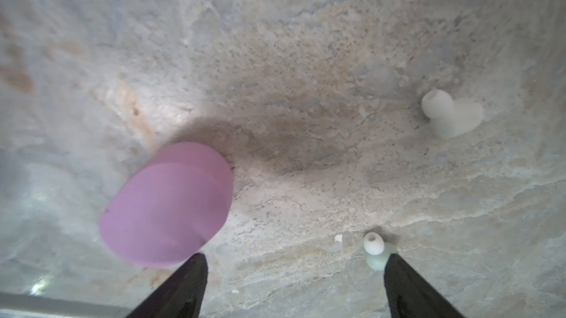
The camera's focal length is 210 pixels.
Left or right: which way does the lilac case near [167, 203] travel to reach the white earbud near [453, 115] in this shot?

Right.

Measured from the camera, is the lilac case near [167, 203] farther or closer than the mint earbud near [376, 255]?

Closer.

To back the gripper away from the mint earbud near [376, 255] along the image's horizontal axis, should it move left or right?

Left.

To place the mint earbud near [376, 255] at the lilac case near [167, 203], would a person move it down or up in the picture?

Up.

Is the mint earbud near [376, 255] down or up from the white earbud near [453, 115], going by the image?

Down.

